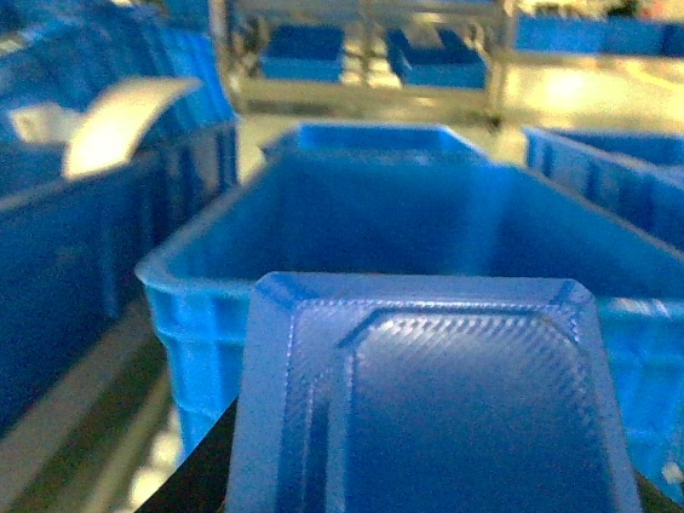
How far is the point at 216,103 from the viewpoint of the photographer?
0.909 meters

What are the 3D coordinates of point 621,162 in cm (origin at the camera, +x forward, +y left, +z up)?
(65.1, -37.9, 12.8)

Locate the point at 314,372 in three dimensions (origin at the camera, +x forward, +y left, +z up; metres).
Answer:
(0.064, 0.004, -0.015)

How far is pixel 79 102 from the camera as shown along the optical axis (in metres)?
0.634

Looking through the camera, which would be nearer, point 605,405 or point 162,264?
point 605,405

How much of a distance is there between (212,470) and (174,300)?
180 mm

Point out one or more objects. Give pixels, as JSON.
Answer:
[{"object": "blue container", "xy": [431, 223]}]

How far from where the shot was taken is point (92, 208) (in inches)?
18.28

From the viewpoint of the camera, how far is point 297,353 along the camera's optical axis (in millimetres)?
65

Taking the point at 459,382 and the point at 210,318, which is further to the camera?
the point at 210,318

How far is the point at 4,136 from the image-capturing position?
65.0 centimetres

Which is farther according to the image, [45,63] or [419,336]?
[45,63]

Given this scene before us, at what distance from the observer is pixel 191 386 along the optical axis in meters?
0.258

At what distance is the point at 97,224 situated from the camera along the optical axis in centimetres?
47.8

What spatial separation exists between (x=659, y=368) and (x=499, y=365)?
22.8cm

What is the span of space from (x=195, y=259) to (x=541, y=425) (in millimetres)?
263

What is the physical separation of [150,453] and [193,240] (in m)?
0.177

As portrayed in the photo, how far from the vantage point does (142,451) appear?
36.5 cm
